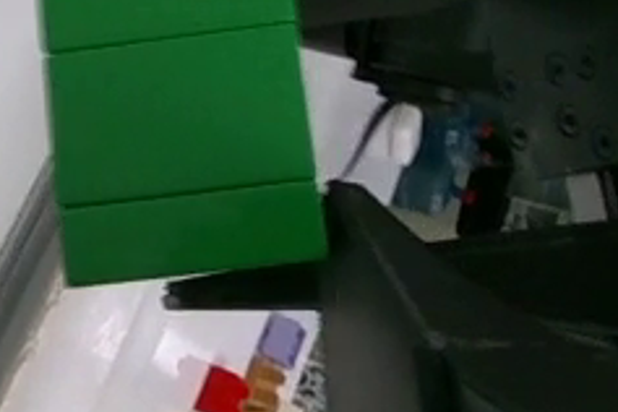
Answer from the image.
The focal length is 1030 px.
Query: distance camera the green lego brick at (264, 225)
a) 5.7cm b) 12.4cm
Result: b
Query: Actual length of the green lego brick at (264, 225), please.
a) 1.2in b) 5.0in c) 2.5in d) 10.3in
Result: a
